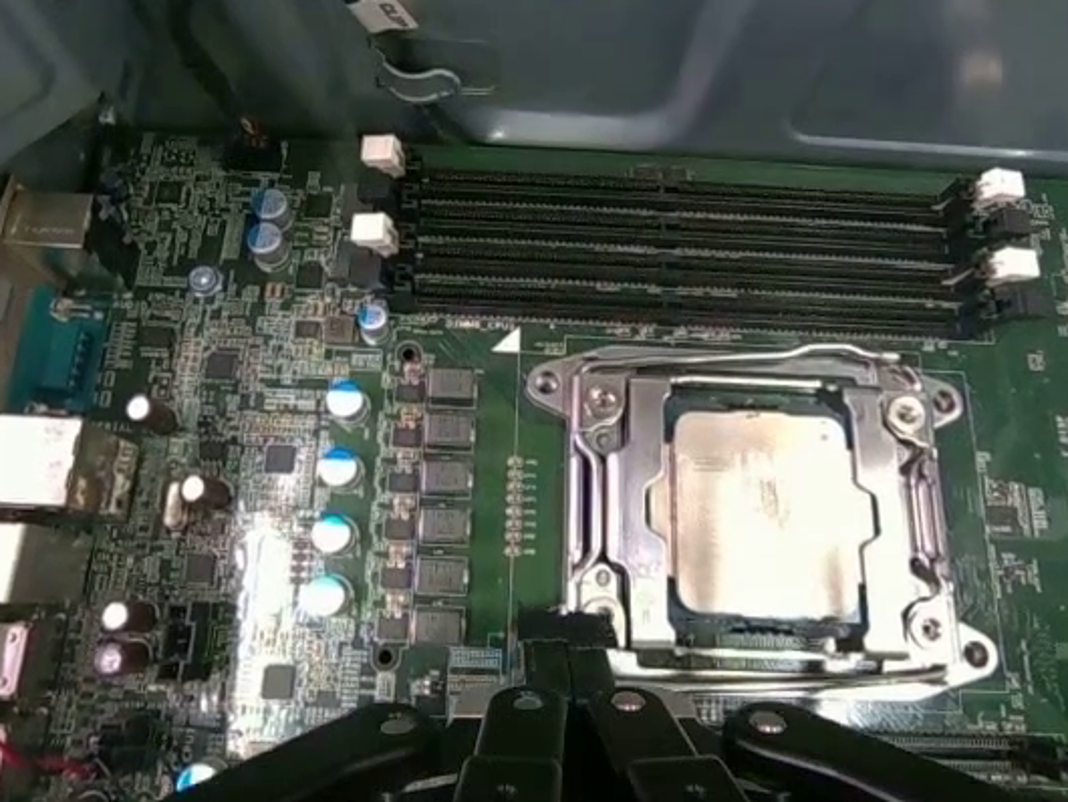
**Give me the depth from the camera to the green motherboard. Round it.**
7 inches.

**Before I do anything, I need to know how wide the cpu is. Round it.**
2 inches.

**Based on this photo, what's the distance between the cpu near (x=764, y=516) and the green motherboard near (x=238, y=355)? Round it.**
5 inches.

